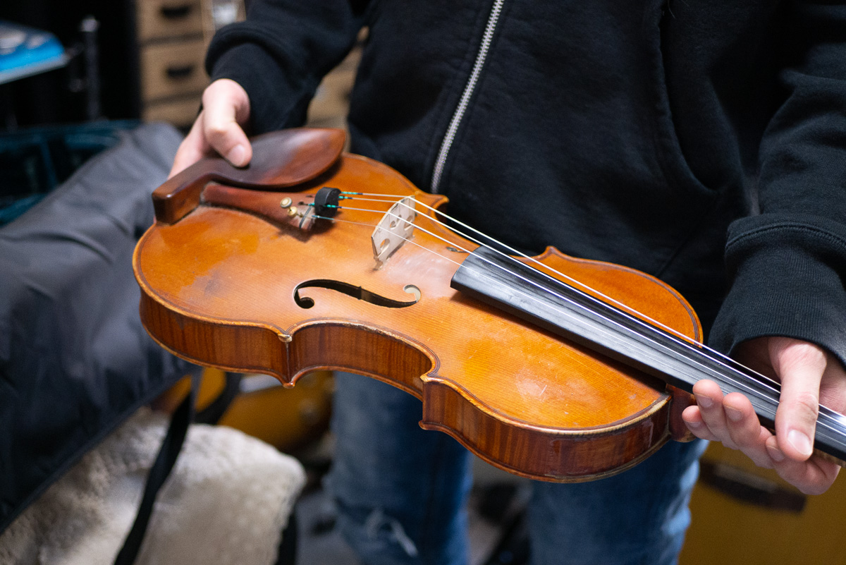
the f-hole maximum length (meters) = 0.067
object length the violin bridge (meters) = 0.043
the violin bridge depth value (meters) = 0.470
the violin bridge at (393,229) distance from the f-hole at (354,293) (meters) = 0.043
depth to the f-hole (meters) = 0.460
